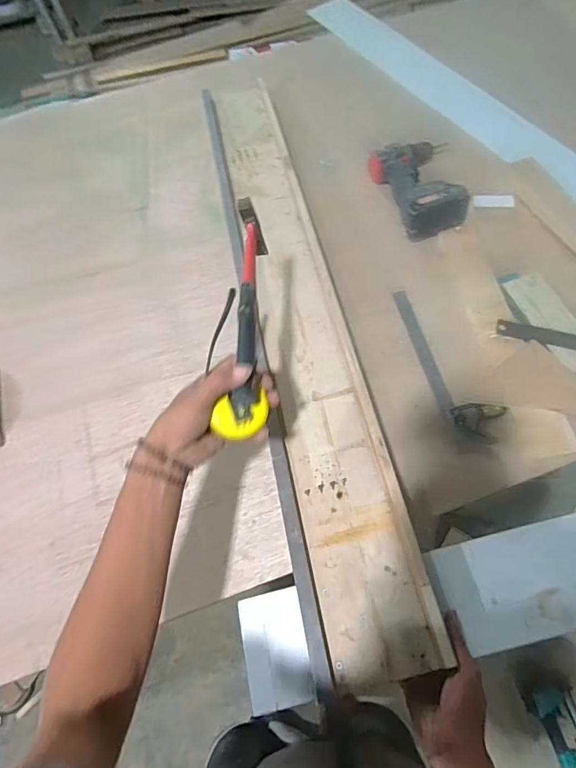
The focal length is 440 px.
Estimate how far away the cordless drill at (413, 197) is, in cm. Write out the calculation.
Edge pixels: (393, 144), (448, 230)
Actual span ≈ 20.6 cm
Span in pixels = √((448 − 393)² + (230 − 144)²) = 102 px
Depth = focal length × actual span ÷ span in pixels = 440 × 20.6 ÷ 102 = 88.9 cm
